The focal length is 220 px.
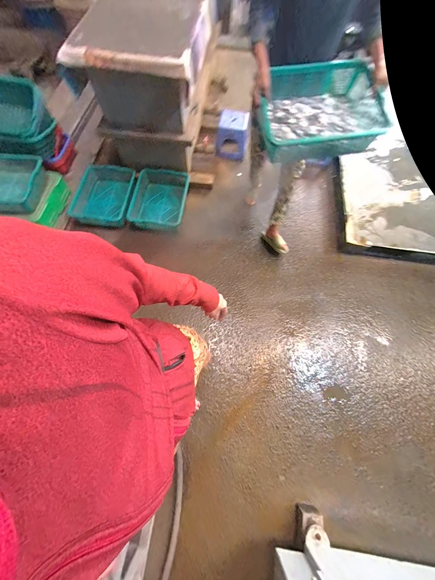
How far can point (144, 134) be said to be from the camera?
149.6cm

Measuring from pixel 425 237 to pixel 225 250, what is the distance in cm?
138.6

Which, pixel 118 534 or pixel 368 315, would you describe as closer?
pixel 118 534

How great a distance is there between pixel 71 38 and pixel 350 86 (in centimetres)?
143.6

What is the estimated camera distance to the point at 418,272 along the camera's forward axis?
1528 mm

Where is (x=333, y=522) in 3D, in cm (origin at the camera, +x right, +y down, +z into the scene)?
(54.2, 109.3, 102.9)

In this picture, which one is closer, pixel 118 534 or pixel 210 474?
pixel 118 534

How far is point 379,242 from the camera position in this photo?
57.35 inches

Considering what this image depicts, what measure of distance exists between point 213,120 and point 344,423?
263.2 cm

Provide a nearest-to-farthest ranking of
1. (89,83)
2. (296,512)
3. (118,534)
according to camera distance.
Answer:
(118,534) < (296,512) < (89,83)

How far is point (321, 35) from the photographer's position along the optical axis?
0.897m

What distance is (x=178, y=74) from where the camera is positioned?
1112 millimetres

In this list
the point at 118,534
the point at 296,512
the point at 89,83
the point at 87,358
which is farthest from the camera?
the point at 89,83

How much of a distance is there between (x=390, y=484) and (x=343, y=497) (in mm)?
264

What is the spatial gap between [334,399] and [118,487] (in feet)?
4.537

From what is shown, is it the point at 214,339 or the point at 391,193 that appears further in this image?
the point at 391,193

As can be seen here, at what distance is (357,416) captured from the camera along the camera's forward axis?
1227 mm

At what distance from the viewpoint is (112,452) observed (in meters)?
0.156

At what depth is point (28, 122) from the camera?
1.477 meters

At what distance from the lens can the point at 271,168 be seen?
169.2 cm

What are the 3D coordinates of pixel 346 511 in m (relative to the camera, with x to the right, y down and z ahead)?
(0.620, 1.064, 1.053)

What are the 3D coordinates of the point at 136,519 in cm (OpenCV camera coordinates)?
(-7.4, 20.8, 19.8)

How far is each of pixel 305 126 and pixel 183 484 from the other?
174.1 cm
